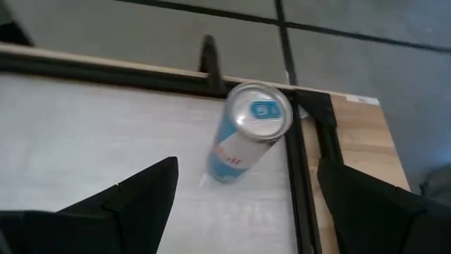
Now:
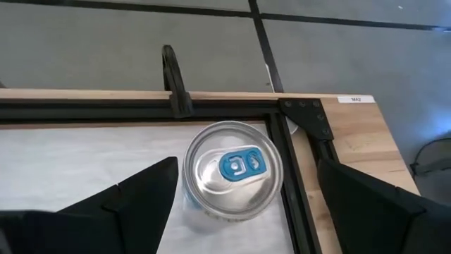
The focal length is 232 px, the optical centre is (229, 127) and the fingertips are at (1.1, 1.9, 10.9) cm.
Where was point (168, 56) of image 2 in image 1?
[210, 45]
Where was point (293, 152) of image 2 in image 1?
[301, 132]
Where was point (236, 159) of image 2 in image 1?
[261, 106]
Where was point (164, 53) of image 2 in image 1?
[207, 42]
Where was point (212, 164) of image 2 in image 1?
[243, 108]
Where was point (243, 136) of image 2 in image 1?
[266, 94]
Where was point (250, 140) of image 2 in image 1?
[272, 98]
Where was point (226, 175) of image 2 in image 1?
[253, 114]
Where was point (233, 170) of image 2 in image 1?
[258, 112]
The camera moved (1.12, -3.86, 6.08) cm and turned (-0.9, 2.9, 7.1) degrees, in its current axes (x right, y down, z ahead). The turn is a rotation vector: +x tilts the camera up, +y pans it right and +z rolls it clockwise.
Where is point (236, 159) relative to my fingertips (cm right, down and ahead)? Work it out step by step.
In image 1: (261, 106)
Lens distortion: small
Corrected for the turn = (261, 106) rotated by (0.9, -2.9, -7.1) degrees = (246, 99)
Parallax in y = 99 − 159 = -60 px
Pixels from centre = 99 − 127 = -28 px
Depth = (focal length × move down − pixels from centre × move ahead) ÷ parallax = (232 × (-3.86) − (-28) × 6.08) ÷ (-60) = (-895.52 − (-170.24)) ÷ (-60) = -725.28 ÷ (-60) = 12.1 cm
Right of the camera = (x − centre x) × depth ÷ focal length = (236 − 229) × 12.1 ÷ 232 = 0.4 cm
Down from the camera = (y − centre y) × depth ÷ focal length = (159 − 127) × 12.1 ÷ 232 = 1.7 cm
From the fingertips = (right, down, depth) − fingertips = (0.4, 1.7, 12.1) − (1.1, 1.9, 10.9) = (-0.7, -0.2, 1.2) cm
Between the fingers? maybe
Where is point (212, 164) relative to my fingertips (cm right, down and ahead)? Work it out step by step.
In image 1: (243, 108)
Lens distortion: small
Corrected for the turn = (243, 108) rotated by (0.9, -2.9, -7.1) degrees = (229, 104)
Parallax in y = 104 − 164 = -60 px
Pixels from centre = 104 − 127 = -23 px
Depth = (focal length × move down − pixels from centre × move ahead) ÷ parallax = (232 × (-3.86) − (-23) × 6.08) ÷ (-60) = (-895.52 − (-139.84)) ÷ (-60) = -755.68 ÷ (-60) = 12.6 cm
Right of the camera = (x − centre x) × depth ÷ focal length = (212 − 229) × 12.6 ÷ 232 = -0.9 cm
Down from the camera = (y − centre y) × depth ÷ focal length = (164 − 127) × 12.6 ÷ 232 = 2.0 cm
From the fingertips = (right, down, depth) − fingertips = (-0.9, 2.0, 12.6) − (1.1, 1.9, 10.9) = (-2.0, 0.1, 1.7) cm
Between the fingers? no
